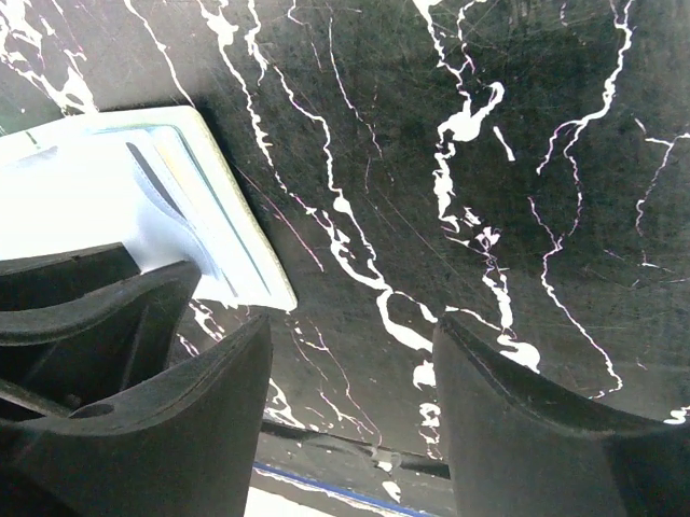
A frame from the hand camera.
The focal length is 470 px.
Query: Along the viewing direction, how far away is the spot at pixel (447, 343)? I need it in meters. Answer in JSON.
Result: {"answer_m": 0.123}
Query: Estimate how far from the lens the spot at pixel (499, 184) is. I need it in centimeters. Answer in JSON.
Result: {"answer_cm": 13.9}
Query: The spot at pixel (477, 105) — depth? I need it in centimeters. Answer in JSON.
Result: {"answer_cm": 12.6}
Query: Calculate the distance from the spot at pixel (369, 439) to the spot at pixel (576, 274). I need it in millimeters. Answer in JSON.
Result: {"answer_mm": 191}
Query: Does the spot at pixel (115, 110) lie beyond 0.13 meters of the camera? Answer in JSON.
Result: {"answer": true}
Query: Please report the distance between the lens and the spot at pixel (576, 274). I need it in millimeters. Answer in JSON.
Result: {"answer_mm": 147}
